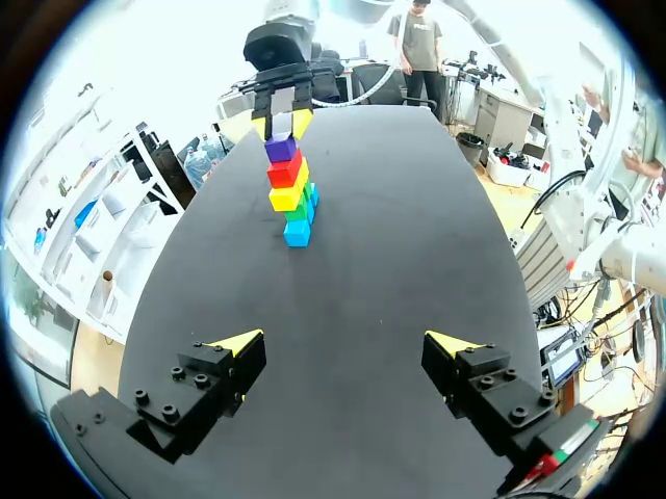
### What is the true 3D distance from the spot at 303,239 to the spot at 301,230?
They're about 15 millimetres apart.

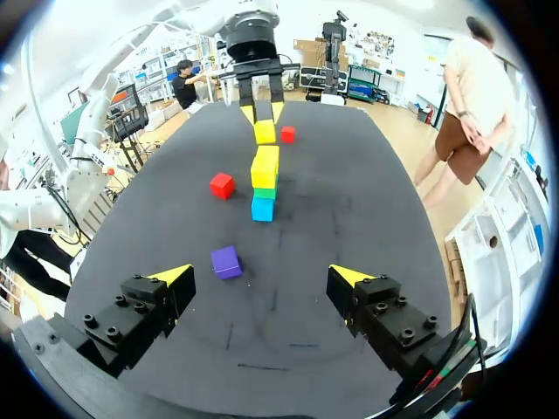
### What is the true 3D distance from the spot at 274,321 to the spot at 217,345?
They're about 75 millimetres apart.

